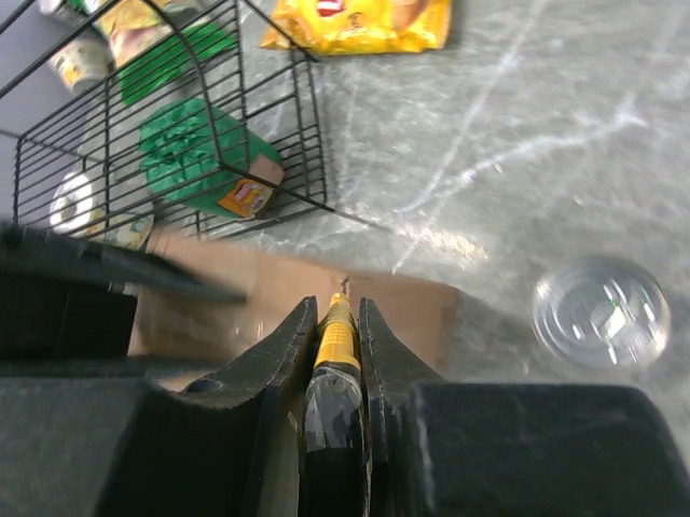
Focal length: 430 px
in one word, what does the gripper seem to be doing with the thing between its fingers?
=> holding
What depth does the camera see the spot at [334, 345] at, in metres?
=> About 0.102 m.
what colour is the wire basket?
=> the wire basket is black.
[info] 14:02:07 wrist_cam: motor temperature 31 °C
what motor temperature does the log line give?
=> the log gives a motor temperature of 31 °C.
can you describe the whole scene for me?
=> a dark gripper is holding a narrow yellow-tipped object over a brown board on a grey marbled surface. a black wire basket with a green container and some packets sits at the upper left, and a yellow packet lies near the top. there's also a round clear glass or plastic item on the right.
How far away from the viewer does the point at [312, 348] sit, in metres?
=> About 0.111 m.
